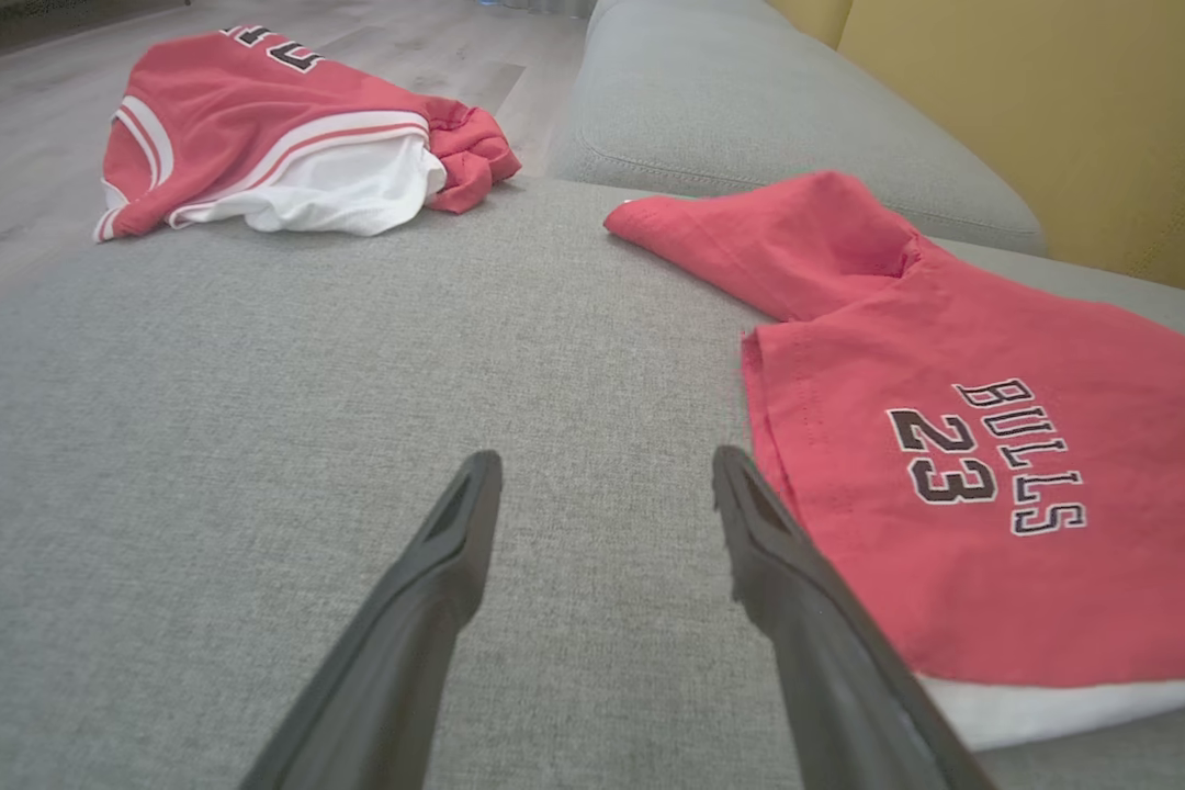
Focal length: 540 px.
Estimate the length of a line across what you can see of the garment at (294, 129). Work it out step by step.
True size ≈ 22.5 cm
Edge pixels: (110, 134), (496, 125)
Size in pixels = sqrt((496 - 110)^2 + (134 - 125)^2) = 386 px
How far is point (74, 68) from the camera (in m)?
1.44
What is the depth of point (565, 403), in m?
0.20
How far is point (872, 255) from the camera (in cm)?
25.5
